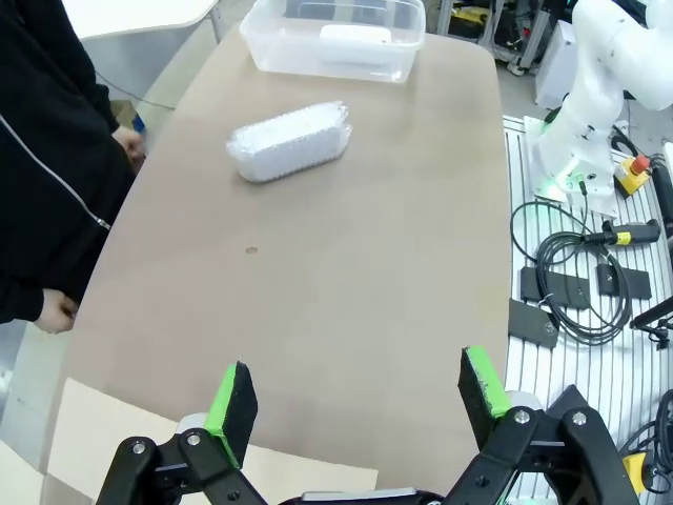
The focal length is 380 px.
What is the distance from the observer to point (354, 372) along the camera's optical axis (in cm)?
44.3

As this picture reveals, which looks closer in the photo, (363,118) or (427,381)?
(427,381)

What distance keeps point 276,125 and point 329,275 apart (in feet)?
0.718

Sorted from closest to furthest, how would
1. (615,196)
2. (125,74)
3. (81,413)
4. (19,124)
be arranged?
(81,413) < (19,124) < (615,196) < (125,74)

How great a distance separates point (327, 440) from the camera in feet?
1.342

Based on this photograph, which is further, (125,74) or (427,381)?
(125,74)

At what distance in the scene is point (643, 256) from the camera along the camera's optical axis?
651mm

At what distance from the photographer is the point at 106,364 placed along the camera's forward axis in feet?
1.450

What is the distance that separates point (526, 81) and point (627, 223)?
1734mm

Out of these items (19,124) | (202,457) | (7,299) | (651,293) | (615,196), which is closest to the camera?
(202,457)

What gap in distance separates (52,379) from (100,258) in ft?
4.090

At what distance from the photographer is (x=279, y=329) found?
0.465 metres

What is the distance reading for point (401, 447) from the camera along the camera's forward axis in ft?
1.326

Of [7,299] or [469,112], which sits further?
[469,112]

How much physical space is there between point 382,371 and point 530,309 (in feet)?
1.087

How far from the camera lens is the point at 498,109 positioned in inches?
24.65

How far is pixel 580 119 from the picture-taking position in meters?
0.583

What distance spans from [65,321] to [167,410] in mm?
320

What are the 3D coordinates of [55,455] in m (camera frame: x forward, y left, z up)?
(0.292, 0.305, -0.216)

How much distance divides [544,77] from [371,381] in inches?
86.62

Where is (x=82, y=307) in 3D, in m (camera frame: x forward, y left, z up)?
(0.476, 0.376, -0.076)

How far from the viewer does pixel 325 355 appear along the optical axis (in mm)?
452

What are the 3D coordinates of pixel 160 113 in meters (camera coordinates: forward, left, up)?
(1.879, 0.982, 0.805)
